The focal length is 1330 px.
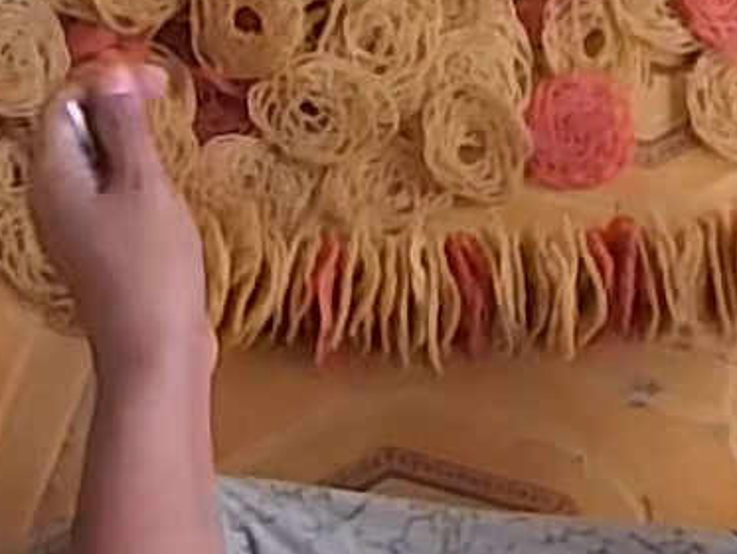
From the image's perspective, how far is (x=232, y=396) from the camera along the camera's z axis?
645 millimetres

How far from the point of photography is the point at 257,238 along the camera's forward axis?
2.014ft

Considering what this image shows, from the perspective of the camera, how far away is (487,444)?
64.8 cm

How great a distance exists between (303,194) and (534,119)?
4.91 inches

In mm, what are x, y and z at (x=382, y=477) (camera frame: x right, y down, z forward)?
(7, 98, 641)

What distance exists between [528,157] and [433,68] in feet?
0.22

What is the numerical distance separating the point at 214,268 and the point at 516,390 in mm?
163

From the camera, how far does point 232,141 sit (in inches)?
26.96

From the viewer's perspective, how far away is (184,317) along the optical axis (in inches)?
19.12

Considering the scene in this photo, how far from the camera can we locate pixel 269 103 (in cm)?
68.3

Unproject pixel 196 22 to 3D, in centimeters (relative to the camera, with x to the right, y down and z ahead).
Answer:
(-8.6, -12.6, 67.7)

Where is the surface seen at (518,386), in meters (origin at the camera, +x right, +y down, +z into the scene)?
(0.075, 0.055, 0.658)

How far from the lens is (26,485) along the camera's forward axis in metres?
0.64

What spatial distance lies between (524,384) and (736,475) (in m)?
0.11

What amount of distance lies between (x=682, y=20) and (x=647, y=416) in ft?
0.70

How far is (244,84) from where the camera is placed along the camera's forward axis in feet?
2.24

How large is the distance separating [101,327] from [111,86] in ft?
0.32

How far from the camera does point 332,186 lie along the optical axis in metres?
0.69
